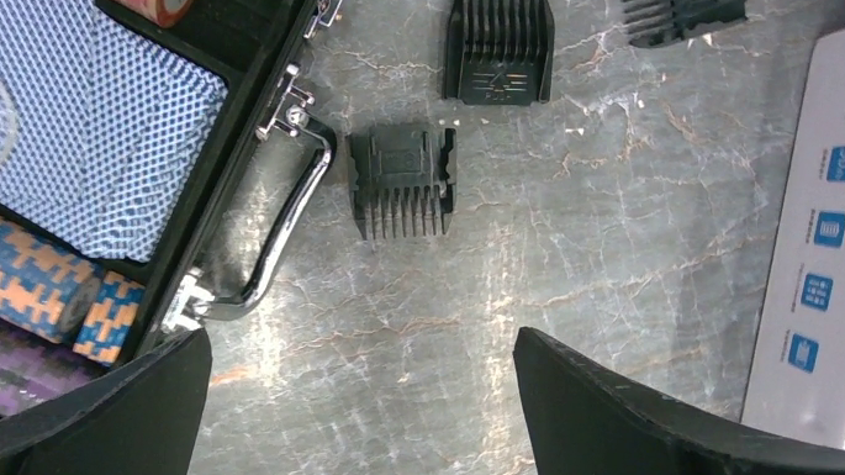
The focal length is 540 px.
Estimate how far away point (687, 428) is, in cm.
8.0
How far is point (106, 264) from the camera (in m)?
0.239
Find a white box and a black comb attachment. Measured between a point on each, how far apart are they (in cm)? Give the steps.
White box: pixel (819, 339), depth ≈ 24.2 cm
Black comb attachment: pixel (500, 25), depth ≈ 23.8 cm
Gap across the image ≈ 20.4 cm
Depth gap = 24.2 − 23.8 = 0.4 cm
Distance = √(gap across the image² + depth gap²) = √(20.4² + 0.4²) = 20.4 cm
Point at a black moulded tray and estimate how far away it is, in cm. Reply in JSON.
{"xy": [238, 33], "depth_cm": 23.4}
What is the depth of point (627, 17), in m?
0.247
